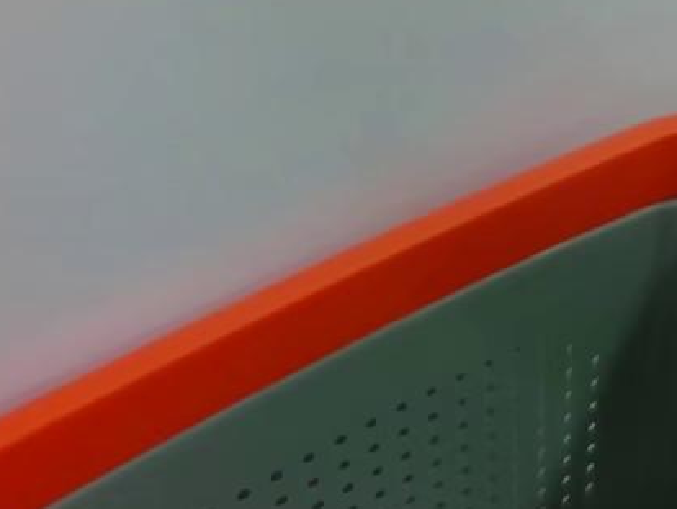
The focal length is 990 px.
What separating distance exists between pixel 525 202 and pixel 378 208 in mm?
39

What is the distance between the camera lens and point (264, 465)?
0.255 m

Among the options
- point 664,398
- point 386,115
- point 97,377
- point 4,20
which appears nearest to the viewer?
point 4,20

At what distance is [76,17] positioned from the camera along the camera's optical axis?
0.639ft

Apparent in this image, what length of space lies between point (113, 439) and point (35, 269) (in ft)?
0.138

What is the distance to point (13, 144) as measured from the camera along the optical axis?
19.9cm

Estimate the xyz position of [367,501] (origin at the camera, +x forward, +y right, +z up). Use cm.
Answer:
(28.6, 0.8, -7.2)

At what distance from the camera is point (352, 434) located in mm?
268

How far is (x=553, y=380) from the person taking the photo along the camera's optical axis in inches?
11.96

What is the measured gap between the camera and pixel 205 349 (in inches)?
8.97

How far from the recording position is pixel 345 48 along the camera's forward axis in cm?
23.4

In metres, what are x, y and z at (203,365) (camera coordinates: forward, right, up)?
(0.229, -0.031, -0.026)

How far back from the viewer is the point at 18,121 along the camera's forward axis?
0.198 meters

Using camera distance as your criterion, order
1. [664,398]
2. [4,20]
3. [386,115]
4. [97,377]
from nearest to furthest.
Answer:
[4,20] → [97,377] → [386,115] → [664,398]

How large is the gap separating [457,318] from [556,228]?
0.037 meters

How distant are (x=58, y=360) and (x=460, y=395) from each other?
11.5cm

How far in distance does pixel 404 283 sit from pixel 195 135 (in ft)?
0.216

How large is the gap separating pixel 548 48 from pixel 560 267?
60 mm

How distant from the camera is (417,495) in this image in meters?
0.298

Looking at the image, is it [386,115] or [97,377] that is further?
[386,115]

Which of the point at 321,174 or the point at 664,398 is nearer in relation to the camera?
the point at 321,174

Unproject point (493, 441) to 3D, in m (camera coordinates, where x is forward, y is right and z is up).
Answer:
(0.305, 0.048, -0.058)
